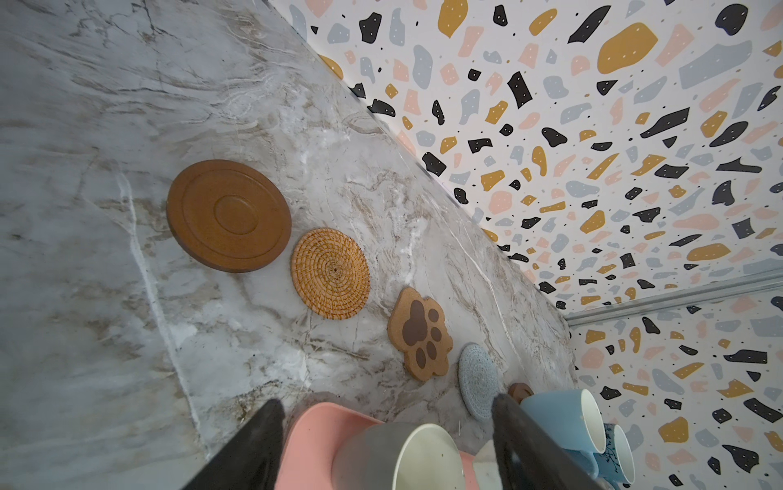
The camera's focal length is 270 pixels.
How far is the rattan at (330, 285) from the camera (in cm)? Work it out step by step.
Real size ~ 10.5 cm
Edge pixels: (330, 228), (330, 319)
Apparent size = 319 - 228 = 91 px
Distance from the camera = focal length * real size / apparent size = 270 * 10.5 / 91 = 31.2 cm
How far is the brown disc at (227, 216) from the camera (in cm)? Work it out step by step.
Real size ~ 10.8 cm
Edge pixels: (204, 264), (252, 168)
Apparent size = sqrt((252 - 204)**2 + (264 - 168)**2) = 107 px
Distance from the camera = focal length * real size / apparent size = 270 * 10.8 / 107 = 27.3 cm
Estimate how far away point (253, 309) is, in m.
0.263
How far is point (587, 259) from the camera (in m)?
0.693
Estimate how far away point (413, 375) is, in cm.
36.2
